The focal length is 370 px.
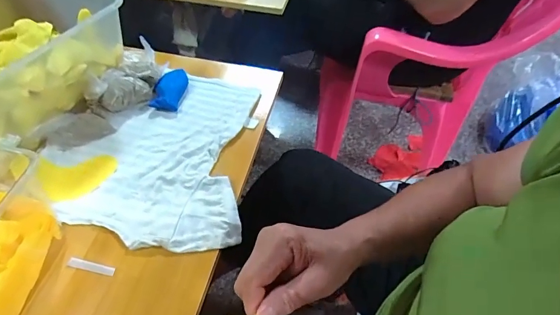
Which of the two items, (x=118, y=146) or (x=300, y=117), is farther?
(x=300, y=117)

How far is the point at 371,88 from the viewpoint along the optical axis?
0.898 metres

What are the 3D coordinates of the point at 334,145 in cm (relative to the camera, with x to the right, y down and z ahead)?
(15.8, -3.4, 108.3)

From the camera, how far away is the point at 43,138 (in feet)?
1.830

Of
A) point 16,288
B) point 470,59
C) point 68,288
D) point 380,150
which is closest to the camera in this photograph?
point 16,288

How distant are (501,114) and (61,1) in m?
1.257

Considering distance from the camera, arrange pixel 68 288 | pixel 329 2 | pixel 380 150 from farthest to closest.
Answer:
pixel 380 150 → pixel 329 2 → pixel 68 288

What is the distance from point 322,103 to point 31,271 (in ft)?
2.581

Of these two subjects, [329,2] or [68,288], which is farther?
[329,2]

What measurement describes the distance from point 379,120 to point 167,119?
885mm

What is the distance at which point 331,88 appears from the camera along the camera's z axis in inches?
39.25

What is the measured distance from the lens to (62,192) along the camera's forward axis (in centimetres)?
50.6

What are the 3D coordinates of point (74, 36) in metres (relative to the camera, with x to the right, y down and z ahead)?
(-0.306, -0.181, 0.557)

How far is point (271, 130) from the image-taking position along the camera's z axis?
4.065 feet

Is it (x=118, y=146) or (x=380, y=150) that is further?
(x=380, y=150)

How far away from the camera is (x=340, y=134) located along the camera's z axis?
1068mm

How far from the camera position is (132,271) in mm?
451

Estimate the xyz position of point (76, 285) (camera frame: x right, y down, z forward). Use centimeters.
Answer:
(-24.0, 15.0, 44.1)

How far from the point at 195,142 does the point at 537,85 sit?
121.4 centimetres

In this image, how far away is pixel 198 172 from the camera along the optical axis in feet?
1.756

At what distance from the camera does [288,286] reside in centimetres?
28.6

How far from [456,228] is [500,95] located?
4.600ft

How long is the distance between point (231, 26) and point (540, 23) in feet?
2.273
